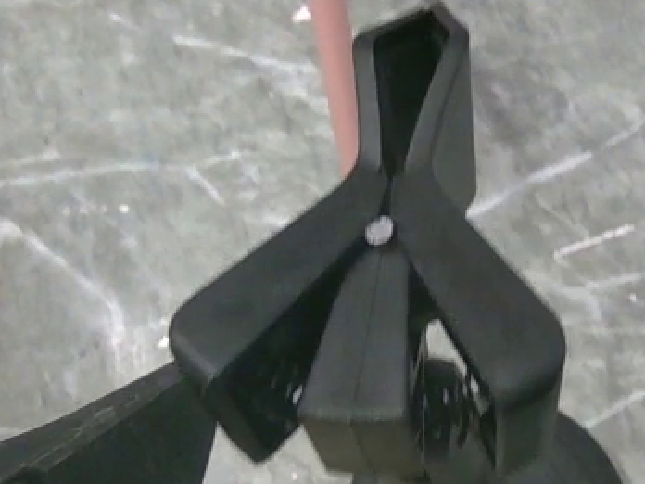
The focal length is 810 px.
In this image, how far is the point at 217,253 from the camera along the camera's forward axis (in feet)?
1.255

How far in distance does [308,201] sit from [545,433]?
28.5 centimetres

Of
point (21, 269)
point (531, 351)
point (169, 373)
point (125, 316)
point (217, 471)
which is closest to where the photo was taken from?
point (531, 351)

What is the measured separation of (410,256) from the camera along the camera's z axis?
109 millimetres

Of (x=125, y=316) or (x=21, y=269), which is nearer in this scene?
(x=125, y=316)

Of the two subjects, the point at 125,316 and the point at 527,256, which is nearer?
the point at 527,256

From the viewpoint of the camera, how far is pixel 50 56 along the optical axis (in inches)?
18.32

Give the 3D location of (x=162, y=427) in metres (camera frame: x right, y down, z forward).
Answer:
(-0.024, 0.029, 0.129)

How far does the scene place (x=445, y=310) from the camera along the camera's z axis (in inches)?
4.04

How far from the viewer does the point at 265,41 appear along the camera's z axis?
0.434m

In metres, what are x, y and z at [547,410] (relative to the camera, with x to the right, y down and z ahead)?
(0.029, 0.022, 0.099)

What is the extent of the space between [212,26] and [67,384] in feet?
0.653

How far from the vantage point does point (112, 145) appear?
16.80 inches

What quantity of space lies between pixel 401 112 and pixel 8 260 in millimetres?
325

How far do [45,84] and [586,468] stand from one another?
340 millimetres

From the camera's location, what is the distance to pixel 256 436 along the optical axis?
11.4cm

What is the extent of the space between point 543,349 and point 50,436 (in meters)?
0.064

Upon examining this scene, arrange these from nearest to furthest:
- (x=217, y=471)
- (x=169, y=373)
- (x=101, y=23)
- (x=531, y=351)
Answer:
(x=531, y=351)
(x=169, y=373)
(x=217, y=471)
(x=101, y=23)

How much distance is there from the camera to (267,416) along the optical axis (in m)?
0.113

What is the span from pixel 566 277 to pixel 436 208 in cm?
23.8

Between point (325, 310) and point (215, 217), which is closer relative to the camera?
point (325, 310)

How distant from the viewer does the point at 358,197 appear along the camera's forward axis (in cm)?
11.7

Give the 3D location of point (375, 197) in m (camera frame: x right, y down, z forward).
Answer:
(0.008, -0.006, 0.116)
